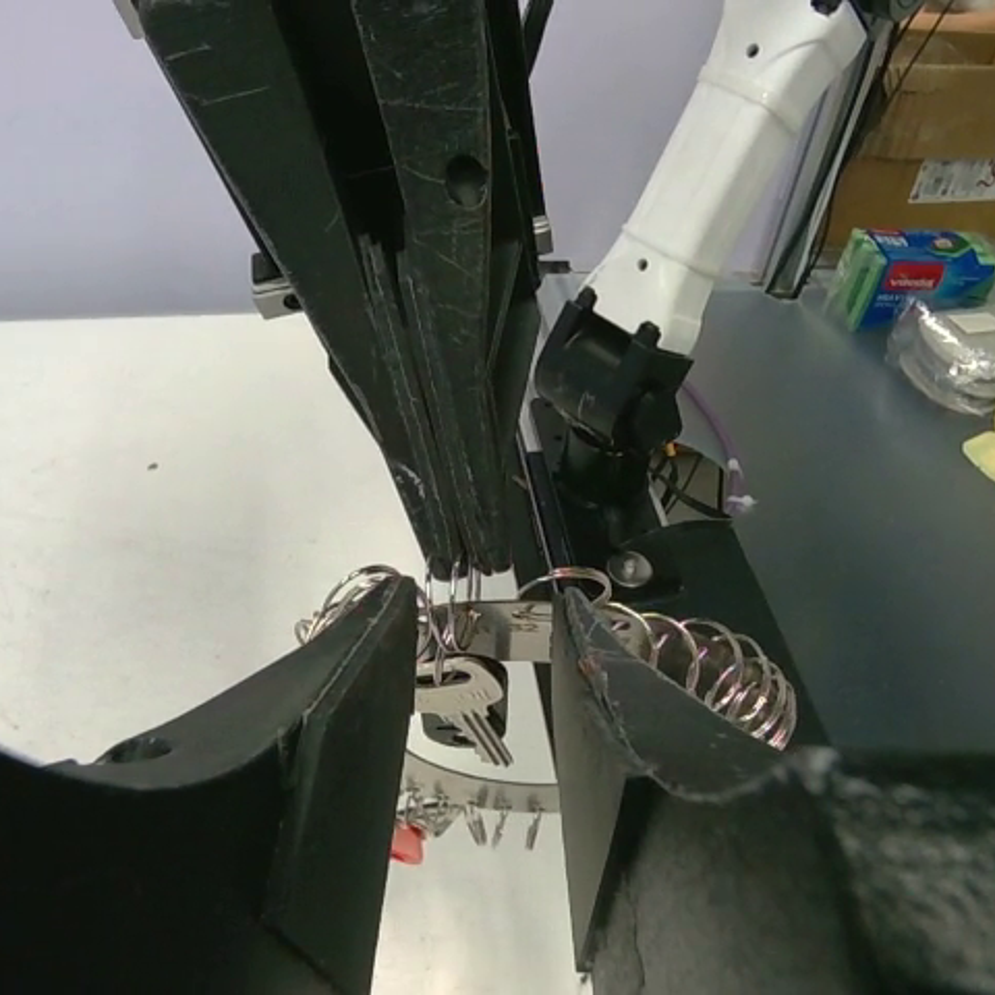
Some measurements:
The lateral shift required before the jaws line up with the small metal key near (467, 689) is 0.4 cm to the left.
